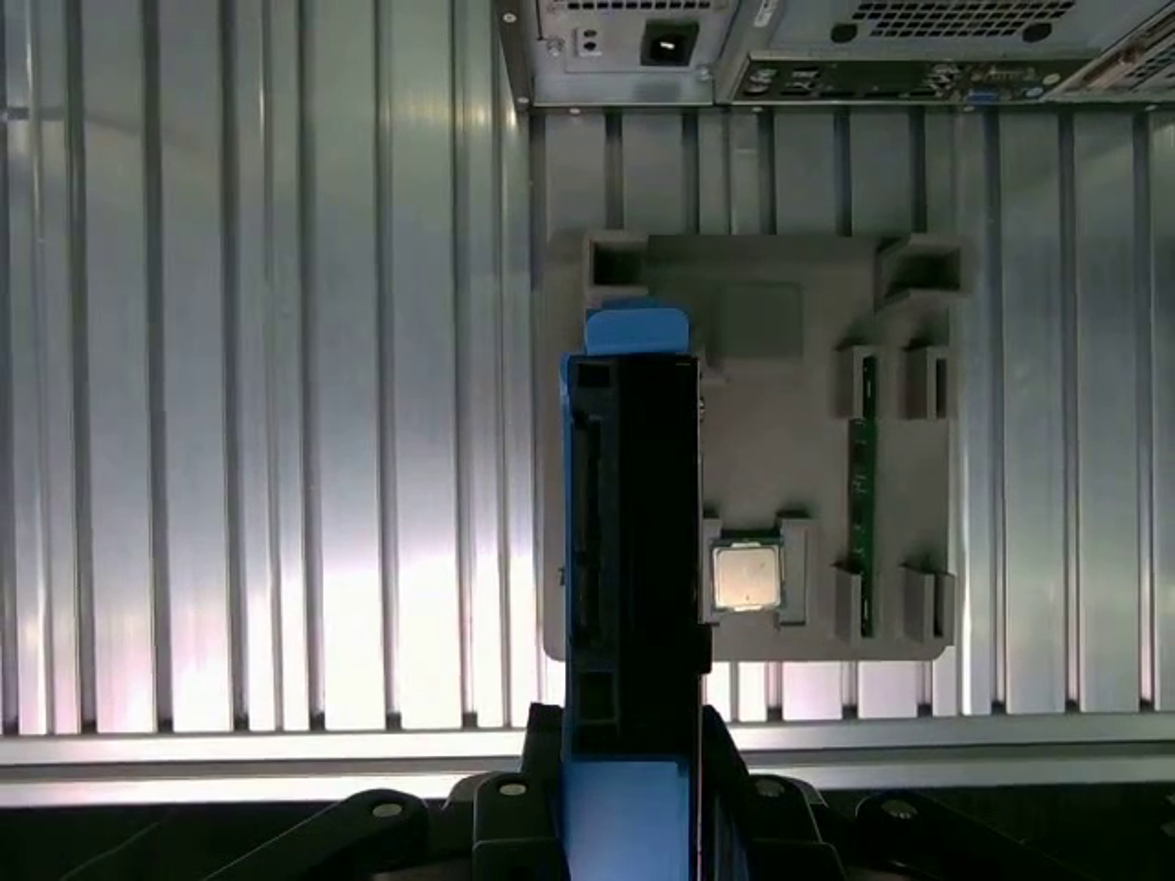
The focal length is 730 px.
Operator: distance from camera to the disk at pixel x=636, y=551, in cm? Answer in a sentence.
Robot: The depth of the disk at pixel x=636, y=551 is 12.3cm.
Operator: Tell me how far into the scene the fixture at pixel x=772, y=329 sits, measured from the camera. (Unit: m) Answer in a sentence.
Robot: From where the picture was taken, the fixture at pixel x=772, y=329 is about 0.369m away.
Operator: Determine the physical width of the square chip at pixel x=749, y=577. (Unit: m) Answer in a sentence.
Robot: The true width of the square chip at pixel x=749, y=577 is 0.033m.
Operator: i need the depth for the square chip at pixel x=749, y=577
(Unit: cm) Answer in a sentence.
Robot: Relative to the camera, the square chip at pixel x=749, y=577 sits at a depth of 35.9cm.
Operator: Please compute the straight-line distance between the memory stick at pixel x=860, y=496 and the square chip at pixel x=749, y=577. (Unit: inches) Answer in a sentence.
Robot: The straight-line distance between the memory stick at pixel x=860, y=496 and the square chip at pixel x=749, y=577 is 2.7in.
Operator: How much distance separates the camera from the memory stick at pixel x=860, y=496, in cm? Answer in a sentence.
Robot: The memory stick at pixel x=860, y=496 sits 36.4cm from the camera.
